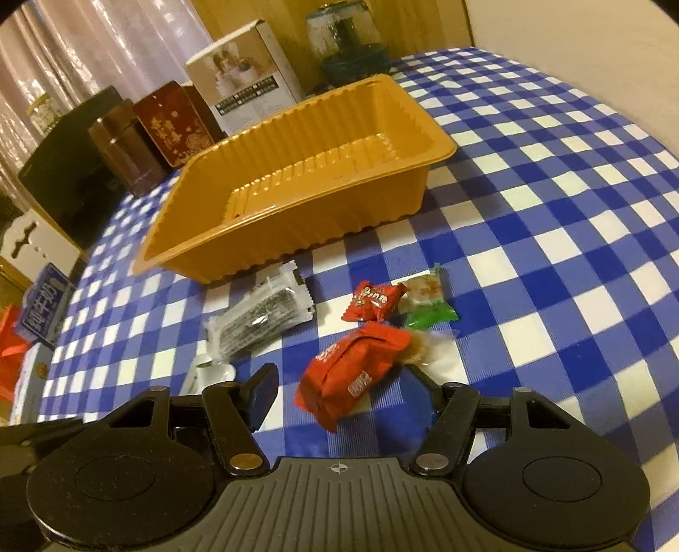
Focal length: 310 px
### From where the camera is, is the small red candy near column 374, row 299 the more distant one compared to the large red snack packet near column 352, row 374?
yes

### Taking 11 centimetres as the threshold, is the green-ended sweet near column 426, row 299 beyond it from the camera?
yes

### If you measured from the camera, would the white box near column 242, row 80 or the spot at pixel column 431, row 322 be closer?
the spot at pixel column 431, row 322

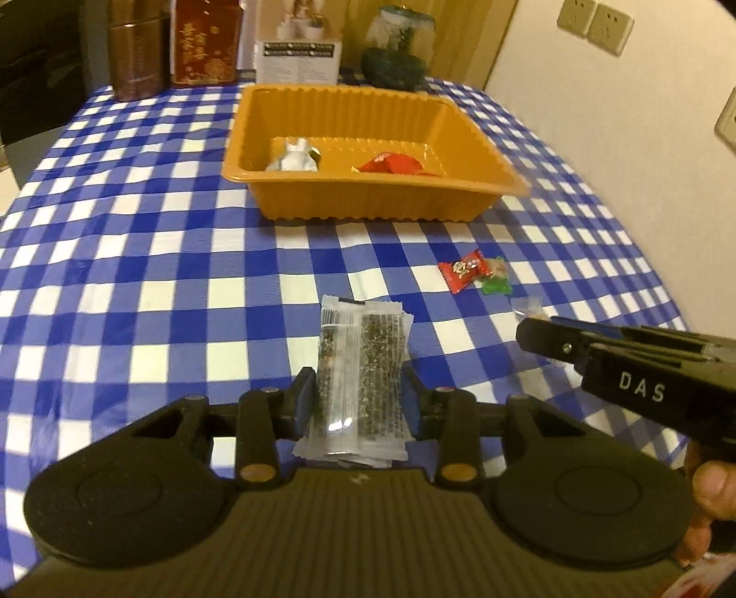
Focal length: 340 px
### From where the camera is, is the spot at pixel column 374, row 155 the more distant one compared to the red packet near column 391, row 164?
yes

### Taking 20 centimetres as the threshold, is the orange tray near column 368, row 207 beyond it from the camera?
yes

### If you measured from the camera, would the spot at pixel column 470, row 64 or the silvery-white packet near column 295, row 156 be closer?
the silvery-white packet near column 295, row 156

